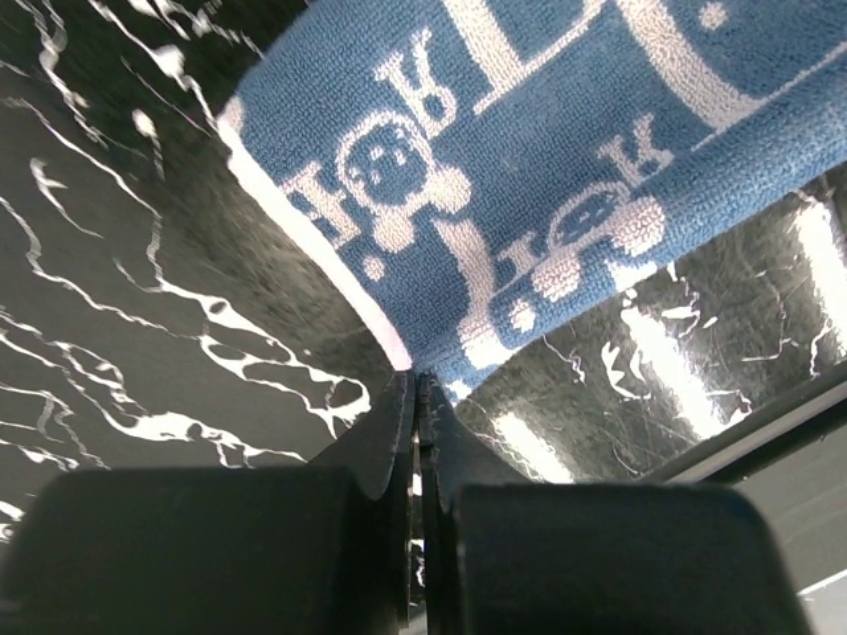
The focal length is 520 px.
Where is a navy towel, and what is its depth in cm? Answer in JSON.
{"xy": [483, 164], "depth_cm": 14.8}
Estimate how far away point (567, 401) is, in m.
0.23
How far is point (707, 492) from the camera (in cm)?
3.4
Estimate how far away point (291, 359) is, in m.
0.21
